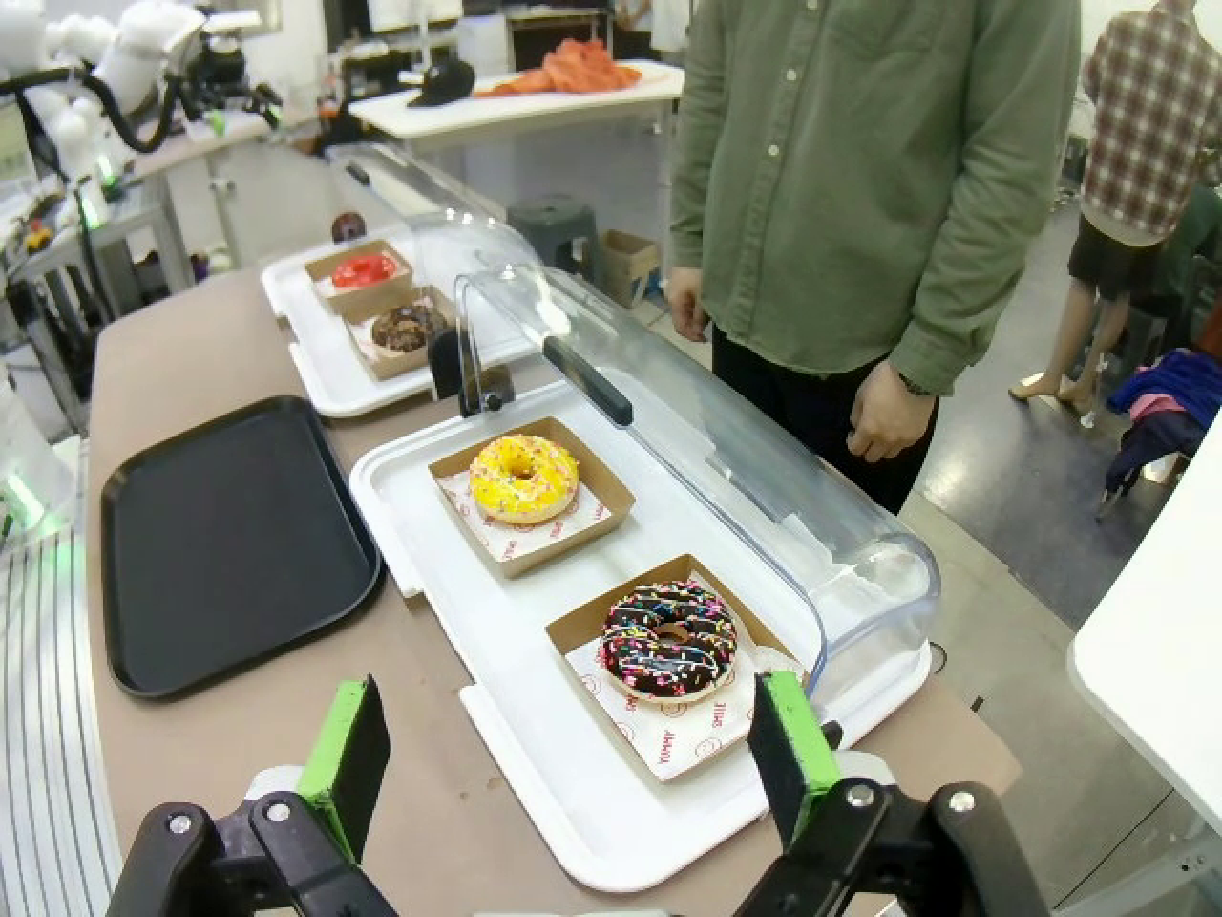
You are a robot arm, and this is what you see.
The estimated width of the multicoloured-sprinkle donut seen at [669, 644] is 9.2 cm.
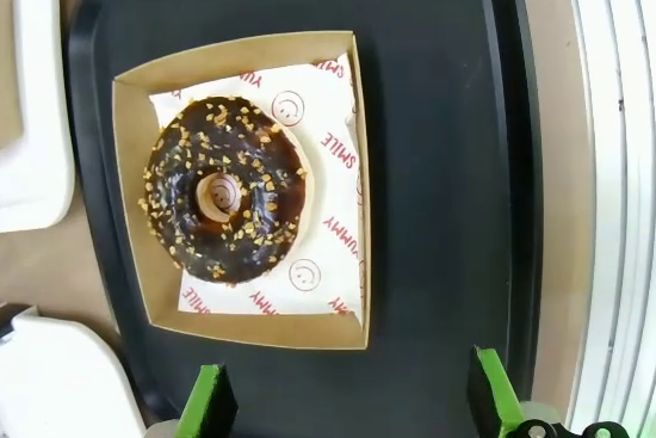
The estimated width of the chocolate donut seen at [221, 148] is 8.9 cm.
